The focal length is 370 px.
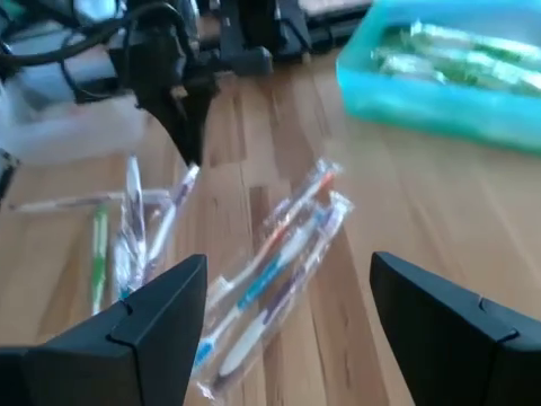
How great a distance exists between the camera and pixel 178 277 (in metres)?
0.085

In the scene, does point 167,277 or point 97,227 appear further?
point 97,227

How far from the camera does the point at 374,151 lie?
0.393 meters

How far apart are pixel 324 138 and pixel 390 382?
25.6cm

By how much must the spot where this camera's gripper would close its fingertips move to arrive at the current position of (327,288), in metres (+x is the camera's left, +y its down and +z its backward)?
(-0.041, 0.054, -0.204)

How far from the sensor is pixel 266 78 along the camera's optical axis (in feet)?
1.645

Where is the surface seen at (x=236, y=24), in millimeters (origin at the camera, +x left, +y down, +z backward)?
(50, -261, -530)

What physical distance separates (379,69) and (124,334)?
1.516 ft

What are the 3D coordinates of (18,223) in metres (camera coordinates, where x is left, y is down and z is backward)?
(0.296, 0.024, -0.419)

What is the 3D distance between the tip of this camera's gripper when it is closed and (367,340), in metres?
0.207

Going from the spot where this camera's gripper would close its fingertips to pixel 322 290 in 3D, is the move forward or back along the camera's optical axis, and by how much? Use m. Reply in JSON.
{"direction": "forward", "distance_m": 0.204}

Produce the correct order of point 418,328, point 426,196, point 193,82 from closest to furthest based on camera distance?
point 418,328 → point 193,82 → point 426,196

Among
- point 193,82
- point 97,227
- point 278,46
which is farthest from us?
point 278,46

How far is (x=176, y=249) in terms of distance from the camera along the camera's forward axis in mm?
361

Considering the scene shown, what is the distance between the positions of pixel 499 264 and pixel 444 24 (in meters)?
0.326

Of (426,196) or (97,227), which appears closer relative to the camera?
(426,196)

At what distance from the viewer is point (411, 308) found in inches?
3.28

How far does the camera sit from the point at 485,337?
0.061 meters

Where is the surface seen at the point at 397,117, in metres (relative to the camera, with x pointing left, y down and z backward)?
(-0.137, -0.092, -0.399)

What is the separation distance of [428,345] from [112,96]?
13.29 inches

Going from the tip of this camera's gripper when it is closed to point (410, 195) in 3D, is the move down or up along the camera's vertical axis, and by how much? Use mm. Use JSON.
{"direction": "up", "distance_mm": 25}

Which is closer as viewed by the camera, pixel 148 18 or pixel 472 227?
pixel 148 18

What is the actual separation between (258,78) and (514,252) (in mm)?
364

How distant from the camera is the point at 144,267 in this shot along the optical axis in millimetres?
351

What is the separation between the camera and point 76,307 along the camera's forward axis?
341 mm

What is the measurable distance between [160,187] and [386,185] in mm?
245

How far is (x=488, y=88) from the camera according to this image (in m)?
0.392
